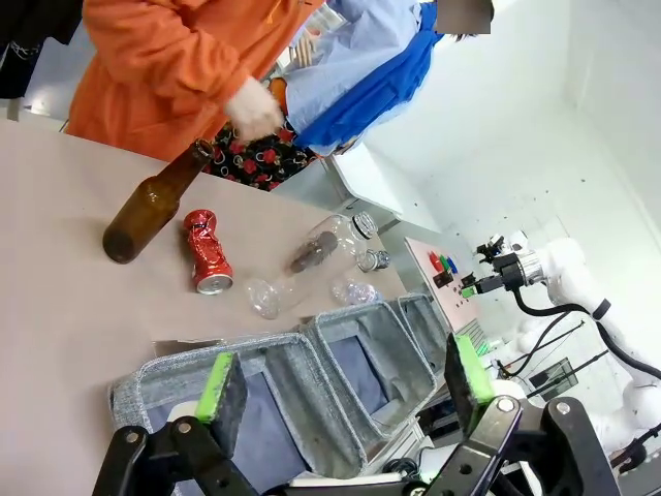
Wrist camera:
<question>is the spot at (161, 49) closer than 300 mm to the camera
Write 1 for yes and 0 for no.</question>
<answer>0</answer>
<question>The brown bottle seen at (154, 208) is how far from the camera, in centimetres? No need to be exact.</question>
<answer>37 cm</answer>
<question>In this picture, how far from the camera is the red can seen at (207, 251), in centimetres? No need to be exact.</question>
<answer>51 cm</answer>
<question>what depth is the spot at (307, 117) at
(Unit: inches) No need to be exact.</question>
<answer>47 in</answer>
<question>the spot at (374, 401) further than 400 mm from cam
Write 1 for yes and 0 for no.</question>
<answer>1</answer>
